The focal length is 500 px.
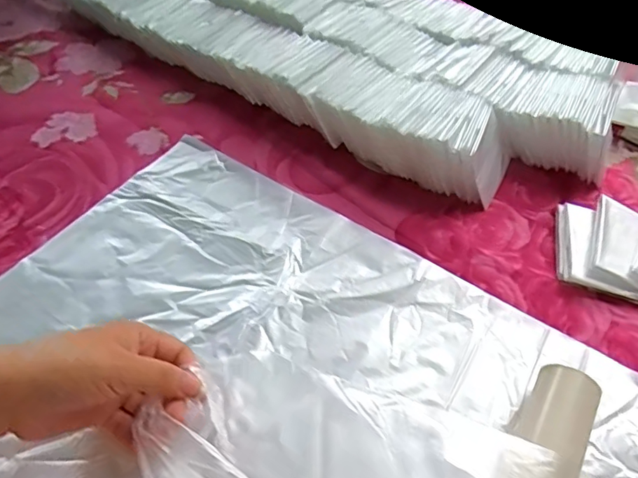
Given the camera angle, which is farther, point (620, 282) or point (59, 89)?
point (59, 89)

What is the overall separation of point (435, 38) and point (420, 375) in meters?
0.377

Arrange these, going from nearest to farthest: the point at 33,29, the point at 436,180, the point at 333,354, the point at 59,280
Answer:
the point at 333,354 < the point at 59,280 < the point at 436,180 < the point at 33,29

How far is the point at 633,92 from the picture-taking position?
1.714ft

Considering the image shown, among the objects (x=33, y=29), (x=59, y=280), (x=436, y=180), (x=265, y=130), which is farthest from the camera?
(x=33, y=29)

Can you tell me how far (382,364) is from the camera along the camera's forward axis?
0.368m

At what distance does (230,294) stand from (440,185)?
0.694ft

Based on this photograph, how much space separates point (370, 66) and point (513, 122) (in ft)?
0.508

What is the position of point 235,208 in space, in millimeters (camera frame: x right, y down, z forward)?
(-75, -28, 458)

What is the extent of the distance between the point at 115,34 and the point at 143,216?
0.946ft

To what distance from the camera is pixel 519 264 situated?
1.365ft

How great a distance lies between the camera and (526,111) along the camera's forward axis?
0.461 meters

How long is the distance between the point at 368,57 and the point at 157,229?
0.278 m

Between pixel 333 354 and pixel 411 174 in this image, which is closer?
pixel 333 354

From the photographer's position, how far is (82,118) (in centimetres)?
52.7

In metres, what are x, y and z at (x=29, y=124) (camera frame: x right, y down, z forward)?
(-0.293, -0.116, 0.516)

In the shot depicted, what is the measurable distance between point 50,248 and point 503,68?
45.9 centimetres

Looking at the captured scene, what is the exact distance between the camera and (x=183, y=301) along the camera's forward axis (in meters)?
0.400

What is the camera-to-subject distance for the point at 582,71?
494 mm

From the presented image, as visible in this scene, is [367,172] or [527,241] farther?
[367,172]

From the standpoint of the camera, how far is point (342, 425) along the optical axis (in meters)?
0.344

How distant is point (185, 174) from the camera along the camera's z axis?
48.3 cm

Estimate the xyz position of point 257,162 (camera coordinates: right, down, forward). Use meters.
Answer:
(-0.060, -0.076, 0.493)
